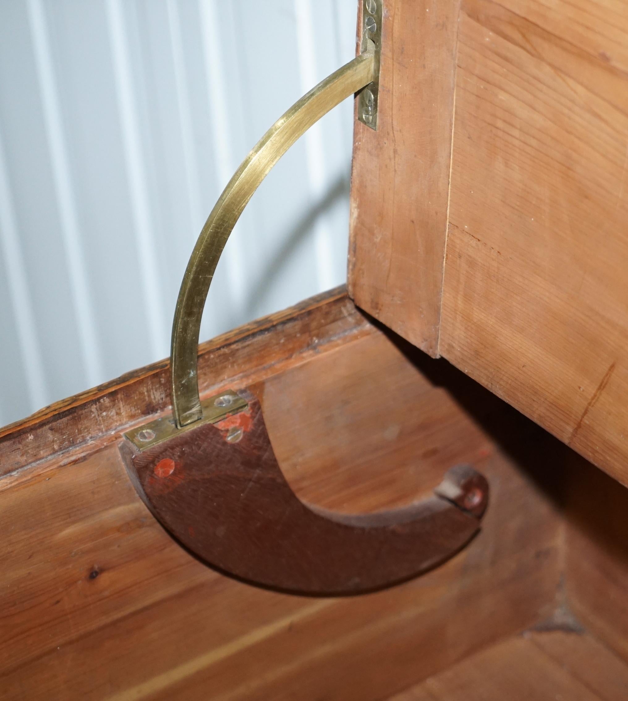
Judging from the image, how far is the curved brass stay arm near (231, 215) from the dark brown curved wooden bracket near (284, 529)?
Looks like 17.6 centimeters.

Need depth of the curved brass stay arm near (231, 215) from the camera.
Roughly 55.0 centimeters.

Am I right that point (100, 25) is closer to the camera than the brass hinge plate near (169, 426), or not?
No

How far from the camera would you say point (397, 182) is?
The depth is 58.2 centimeters.

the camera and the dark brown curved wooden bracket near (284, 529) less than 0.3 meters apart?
No

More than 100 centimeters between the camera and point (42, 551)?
No

